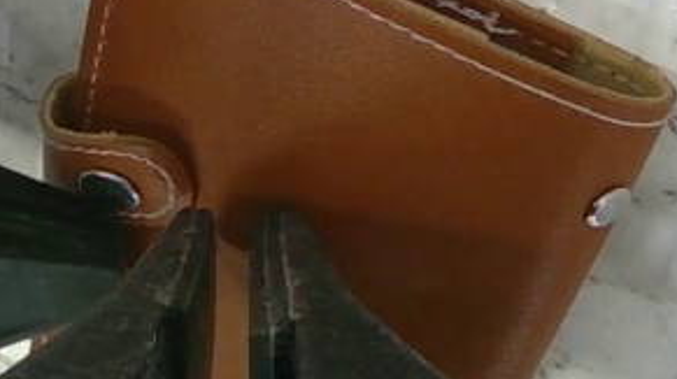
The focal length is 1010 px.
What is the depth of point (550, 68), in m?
0.125
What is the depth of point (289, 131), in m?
0.141
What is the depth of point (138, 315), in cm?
10.0
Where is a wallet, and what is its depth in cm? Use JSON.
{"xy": [315, 77], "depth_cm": 13.6}
